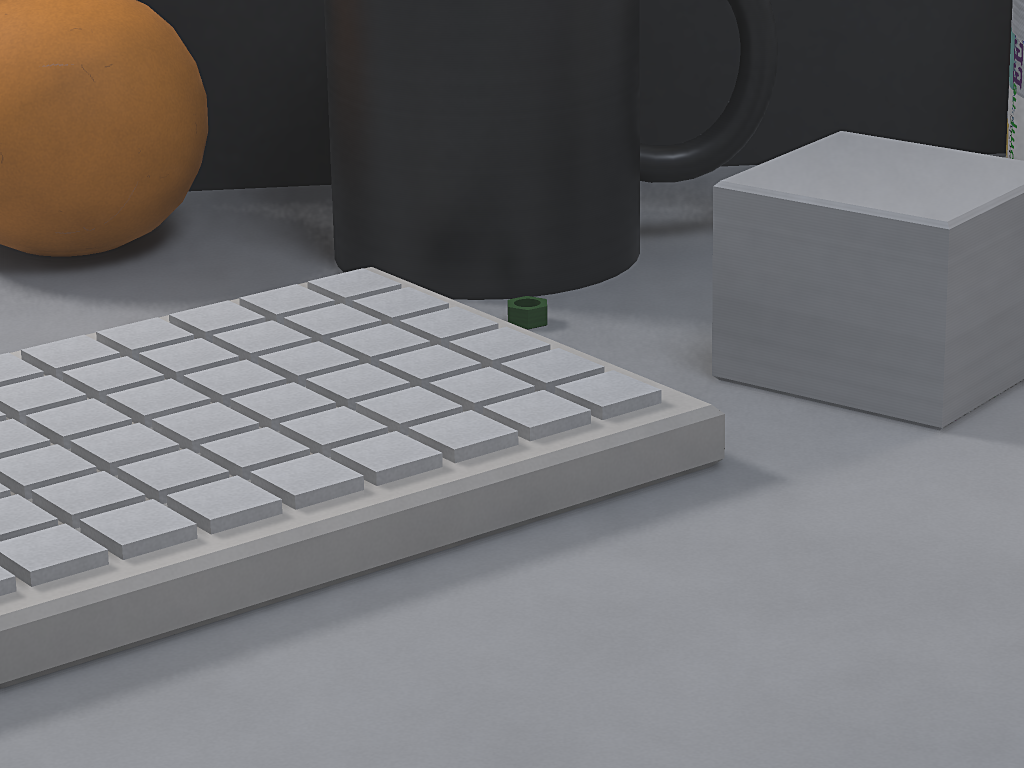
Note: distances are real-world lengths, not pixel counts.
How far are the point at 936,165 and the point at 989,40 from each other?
0.186m

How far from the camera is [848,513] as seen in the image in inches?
22.49

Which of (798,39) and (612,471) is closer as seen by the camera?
(612,471)

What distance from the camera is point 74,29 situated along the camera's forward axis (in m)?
0.712

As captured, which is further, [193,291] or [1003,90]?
[1003,90]

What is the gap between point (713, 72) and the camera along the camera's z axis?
80.9 centimetres

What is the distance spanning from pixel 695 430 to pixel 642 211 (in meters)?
0.197

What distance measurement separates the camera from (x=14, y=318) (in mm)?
698

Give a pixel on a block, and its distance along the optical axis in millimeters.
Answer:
(872, 277), 612 millimeters

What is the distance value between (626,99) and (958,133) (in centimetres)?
15.1

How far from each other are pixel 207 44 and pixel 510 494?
27.1 cm

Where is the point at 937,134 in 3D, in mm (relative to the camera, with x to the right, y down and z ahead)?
(124, -73, 822)

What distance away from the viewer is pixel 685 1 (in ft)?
2.627

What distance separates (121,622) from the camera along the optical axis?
0.512m

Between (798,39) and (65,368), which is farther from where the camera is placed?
(798,39)

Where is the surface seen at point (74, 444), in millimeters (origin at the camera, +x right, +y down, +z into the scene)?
(-89, 12, 569)

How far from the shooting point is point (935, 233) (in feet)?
1.966

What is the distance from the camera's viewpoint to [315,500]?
0.544m
